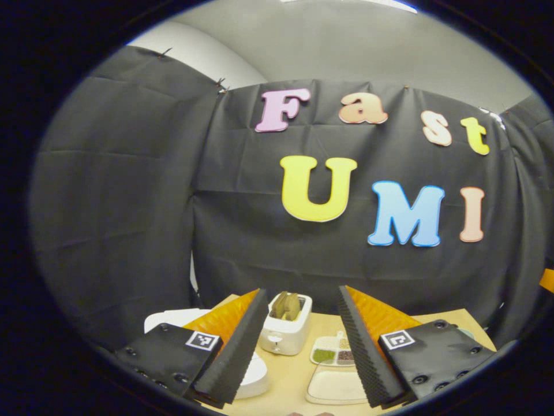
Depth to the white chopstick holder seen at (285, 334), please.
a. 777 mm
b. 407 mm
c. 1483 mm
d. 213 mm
b
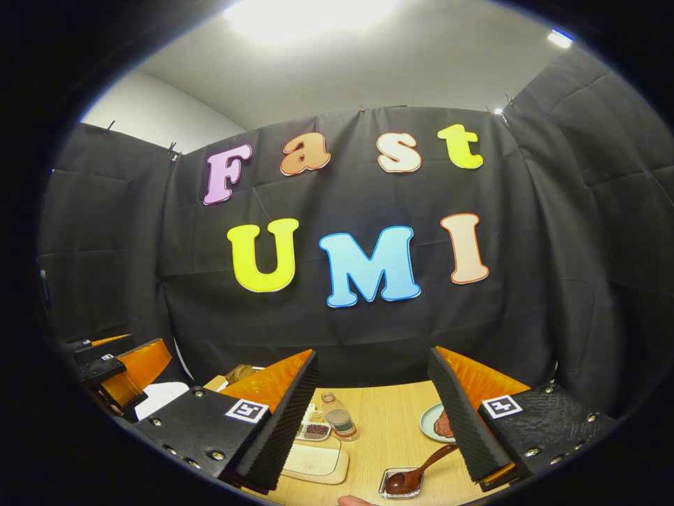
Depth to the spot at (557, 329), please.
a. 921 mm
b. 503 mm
b
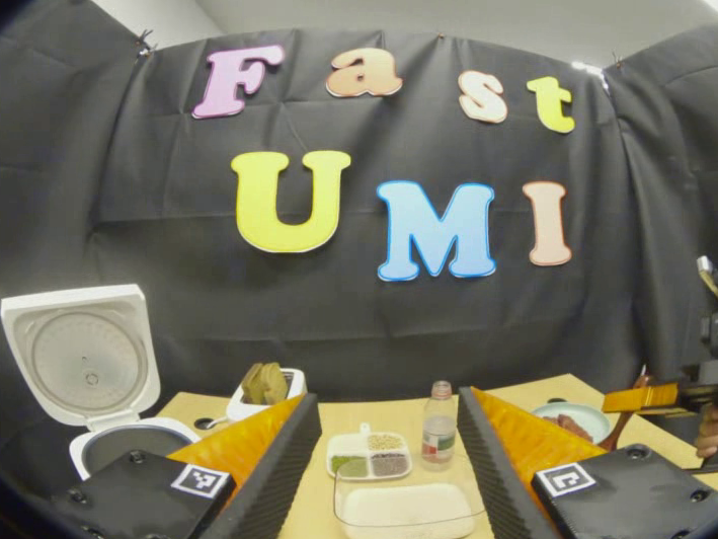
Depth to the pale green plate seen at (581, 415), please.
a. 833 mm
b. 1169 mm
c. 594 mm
c
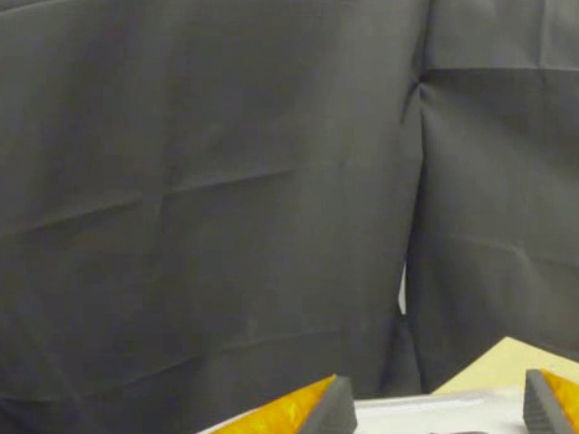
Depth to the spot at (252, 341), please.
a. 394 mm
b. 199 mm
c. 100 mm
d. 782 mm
d
